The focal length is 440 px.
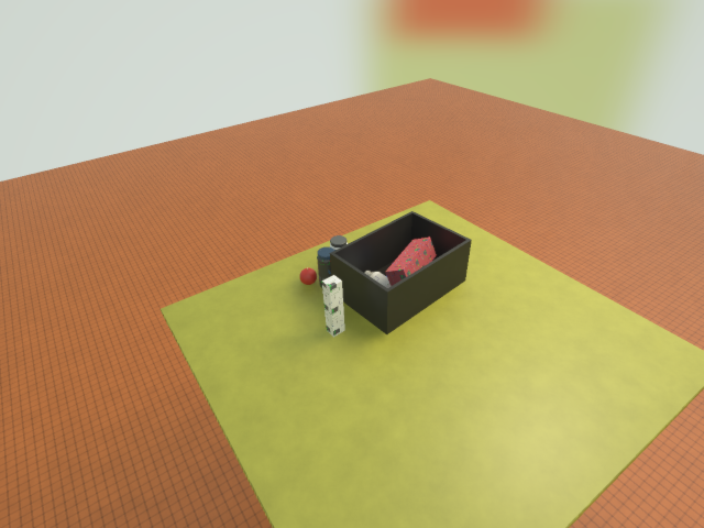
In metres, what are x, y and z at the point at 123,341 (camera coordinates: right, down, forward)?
(-1.331, 0.452, 2.595)

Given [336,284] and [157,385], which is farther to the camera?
[157,385]

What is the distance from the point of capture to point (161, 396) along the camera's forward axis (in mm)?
2271

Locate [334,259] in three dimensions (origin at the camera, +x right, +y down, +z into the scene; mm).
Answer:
(-53, -16, 1393)

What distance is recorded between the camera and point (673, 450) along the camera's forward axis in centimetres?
194.5

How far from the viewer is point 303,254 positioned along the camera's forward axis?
169.8 centimetres

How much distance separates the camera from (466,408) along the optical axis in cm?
112.8

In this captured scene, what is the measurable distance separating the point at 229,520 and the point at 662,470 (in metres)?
1.810

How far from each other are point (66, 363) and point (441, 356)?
222.1 centimetres

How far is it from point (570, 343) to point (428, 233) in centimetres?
56.8

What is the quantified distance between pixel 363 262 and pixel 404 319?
0.860 feet

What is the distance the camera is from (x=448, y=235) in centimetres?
149.6

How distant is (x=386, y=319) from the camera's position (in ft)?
4.291

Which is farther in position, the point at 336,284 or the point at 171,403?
the point at 171,403

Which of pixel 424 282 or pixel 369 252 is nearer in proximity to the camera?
pixel 424 282

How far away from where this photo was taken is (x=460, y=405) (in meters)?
1.136

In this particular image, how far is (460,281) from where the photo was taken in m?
1.512

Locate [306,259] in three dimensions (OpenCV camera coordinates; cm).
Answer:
(-17.2, -1.9, 167.4)

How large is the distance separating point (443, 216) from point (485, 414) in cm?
97.1

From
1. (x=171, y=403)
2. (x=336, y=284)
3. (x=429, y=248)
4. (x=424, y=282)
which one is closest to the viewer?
(x=336, y=284)

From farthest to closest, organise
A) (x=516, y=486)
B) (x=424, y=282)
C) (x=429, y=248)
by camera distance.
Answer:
1. (x=429, y=248)
2. (x=424, y=282)
3. (x=516, y=486)

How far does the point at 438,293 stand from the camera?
144.5 cm

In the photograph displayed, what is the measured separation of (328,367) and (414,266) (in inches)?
16.51
